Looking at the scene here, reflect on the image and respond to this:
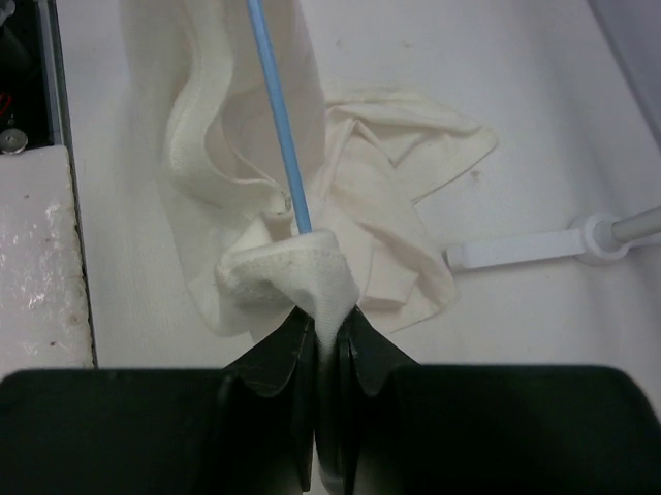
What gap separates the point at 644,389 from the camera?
3.2 cm

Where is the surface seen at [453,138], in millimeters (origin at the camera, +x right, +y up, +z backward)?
(154, 130, -493)

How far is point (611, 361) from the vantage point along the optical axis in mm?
440

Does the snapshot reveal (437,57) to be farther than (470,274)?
Yes

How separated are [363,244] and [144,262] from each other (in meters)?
0.230

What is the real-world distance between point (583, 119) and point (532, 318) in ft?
0.910

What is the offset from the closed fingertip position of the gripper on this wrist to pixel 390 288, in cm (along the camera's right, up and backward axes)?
(6.8, -2.4, -28.6)

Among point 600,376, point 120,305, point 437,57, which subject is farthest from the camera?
point 437,57

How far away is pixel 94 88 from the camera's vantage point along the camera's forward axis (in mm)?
463

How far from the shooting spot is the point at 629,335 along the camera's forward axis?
0.450 metres

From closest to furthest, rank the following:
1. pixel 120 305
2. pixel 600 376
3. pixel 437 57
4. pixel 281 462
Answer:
1. pixel 600 376
2. pixel 281 462
3. pixel 120 305
4. pixel 437 57

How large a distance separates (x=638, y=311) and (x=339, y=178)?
37.4 cm

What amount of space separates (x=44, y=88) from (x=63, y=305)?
249 mm

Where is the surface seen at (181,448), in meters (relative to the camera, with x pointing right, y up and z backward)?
(-0.012, -0.016, -0.032)

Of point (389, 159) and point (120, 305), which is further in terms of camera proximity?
point (389, 159)

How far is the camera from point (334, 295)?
11.3 cm

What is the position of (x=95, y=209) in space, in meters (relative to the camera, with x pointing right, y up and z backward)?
(-0.244, 0.038, -0.426)

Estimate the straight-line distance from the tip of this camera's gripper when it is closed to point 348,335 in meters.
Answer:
0.047

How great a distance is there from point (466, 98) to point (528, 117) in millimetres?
83

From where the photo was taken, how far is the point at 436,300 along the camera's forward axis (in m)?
0.437

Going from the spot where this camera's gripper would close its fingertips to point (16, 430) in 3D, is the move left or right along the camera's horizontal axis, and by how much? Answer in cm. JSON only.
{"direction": "left", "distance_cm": 2.4}

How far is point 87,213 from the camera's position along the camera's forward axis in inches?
16.68

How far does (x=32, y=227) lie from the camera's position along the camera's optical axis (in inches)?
16.25

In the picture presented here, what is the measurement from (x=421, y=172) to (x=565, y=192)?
18.0 centimetres

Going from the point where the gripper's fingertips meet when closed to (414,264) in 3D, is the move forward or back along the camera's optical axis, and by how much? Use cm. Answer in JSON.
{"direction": "forward", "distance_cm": 29.4}

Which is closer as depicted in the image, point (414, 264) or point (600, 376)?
point (600, 376)

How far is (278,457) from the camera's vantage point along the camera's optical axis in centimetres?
6.3
